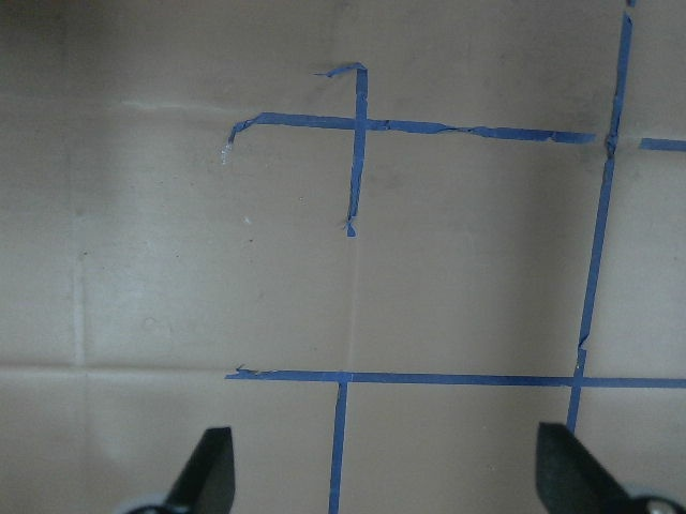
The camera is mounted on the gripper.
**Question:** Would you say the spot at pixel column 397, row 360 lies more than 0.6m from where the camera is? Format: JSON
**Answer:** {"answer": false}

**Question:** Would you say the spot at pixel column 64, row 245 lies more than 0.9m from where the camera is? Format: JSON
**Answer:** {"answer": false}

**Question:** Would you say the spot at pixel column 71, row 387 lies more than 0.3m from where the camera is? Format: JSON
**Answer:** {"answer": true}

